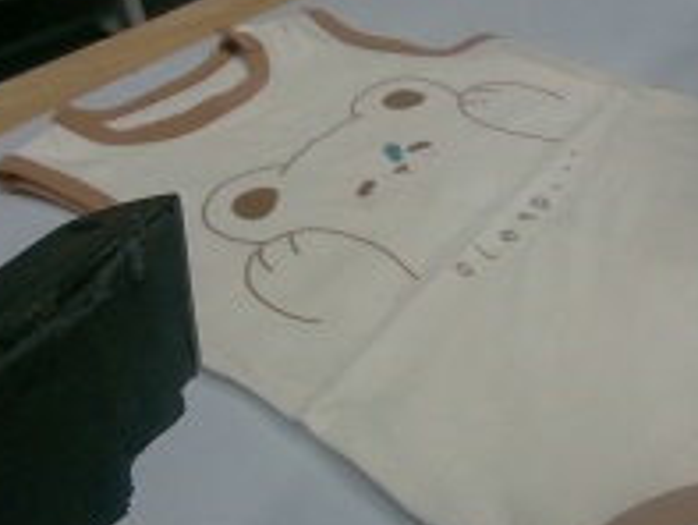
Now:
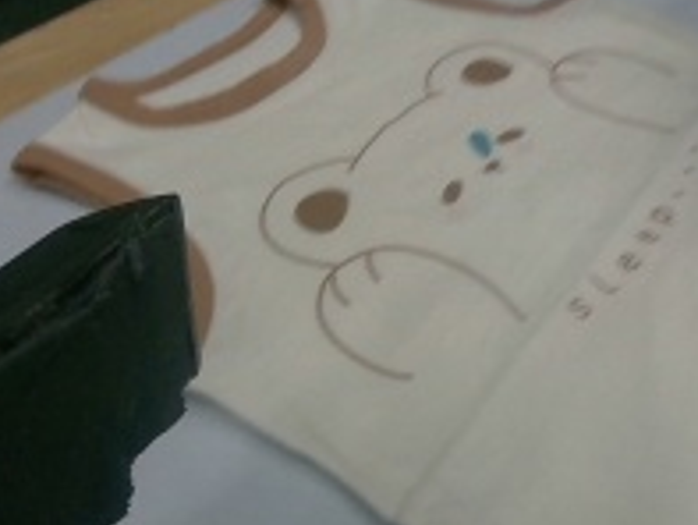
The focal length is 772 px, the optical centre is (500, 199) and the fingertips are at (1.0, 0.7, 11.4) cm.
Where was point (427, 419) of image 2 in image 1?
[328, 350]
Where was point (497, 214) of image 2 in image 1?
[402, 203]
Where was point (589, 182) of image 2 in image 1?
[482, 179]
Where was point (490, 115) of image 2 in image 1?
[404, 131]
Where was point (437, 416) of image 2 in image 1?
[337, 348]
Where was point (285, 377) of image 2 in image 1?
[215, 322]
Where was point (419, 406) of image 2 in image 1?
[323, 341]
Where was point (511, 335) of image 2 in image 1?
[405, 290]
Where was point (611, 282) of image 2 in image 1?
[492, 250]
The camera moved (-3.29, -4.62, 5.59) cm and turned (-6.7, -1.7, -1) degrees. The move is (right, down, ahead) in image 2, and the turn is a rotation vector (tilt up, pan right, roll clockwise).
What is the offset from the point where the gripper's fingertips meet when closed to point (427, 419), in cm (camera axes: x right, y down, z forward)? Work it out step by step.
Same point in image 1: (328, 350)
Lens distortion: small
Corrected for the turn = (328, 350) rotated by (6.7, 1.7, 1) degrees = (353, 255)
Parallax in y = 255 - 419 = -164 px
Pixels from centre = 255 - 199 = 56 px
Depth = (focal length * move down - pixels from centre * move ahead) / parallax = (772 * (-4.62) - 56 * 5.59) / (-164) = (-3566.64 - 313.04) / (-164) = -3879.68 / (-164) = 23.7 cm
Right of the camera = (x - centre x) * depth / focal length = (427 - 500) * 23.7 / 772 = -2.2 cm
Down from the camera = (y - centre y) * depth / focal length = (419 - 199) * 23.7 / 772 = 6.8 cm
Offset = (right, down, depth) - fingertips = (-2.2, 6.8, 23.7) - (1.0, 0.7, 11.4) = (-3.2, 6.1, 12.3) cm
Between the fingers? no
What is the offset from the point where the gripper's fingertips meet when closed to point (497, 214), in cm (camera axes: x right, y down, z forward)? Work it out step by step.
Same point in image 1: (402, 203)
Lens distortion: small
Corrected for the turn = (402, 203) rotated by (6.7, 1.7, 1) degrees = (425, 111)
Parallax in y = 111 - 214 = -103 px
Pixels from centre = 111 - 199 = -88 px
Depth = (focal length * move down - pixels from centre * move ahead) / parallax = (772 * (-4.62) - (-88) * 5.59) / (-103) = (-3566.64 - (-491.92)) / (-103) = -3074.72 / (-103) = 29.9 cm
Right of the camera = (x - centre x) * depth / focal length = (497 - 500) * 29.9 / 772 = -0.1 cm
Down from the camera = (y - centre y) * depth / focal length = (214 - 199) * 29.9 / 772 = 0.6 cm
Offset = (right, down, depth) - fingertips = (-0.1, 0.6, 29.9) - (1.0, 0.7, 11.4) = (-1.1, -0.1, 18.5) cm
Between the fingers? no
